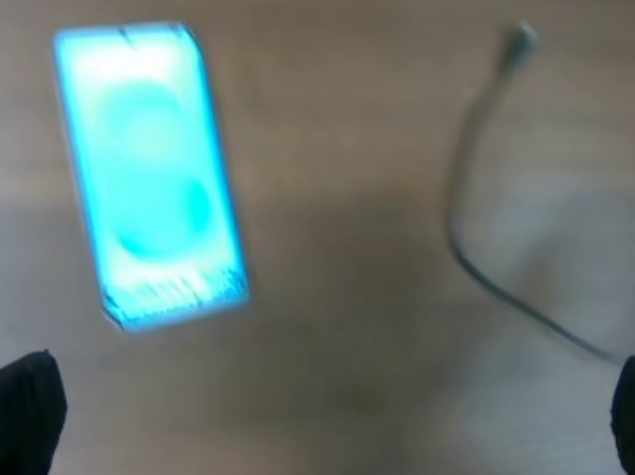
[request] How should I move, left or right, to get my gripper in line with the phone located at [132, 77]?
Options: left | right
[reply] left
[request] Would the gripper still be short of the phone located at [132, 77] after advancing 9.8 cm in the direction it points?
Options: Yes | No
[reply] Yes
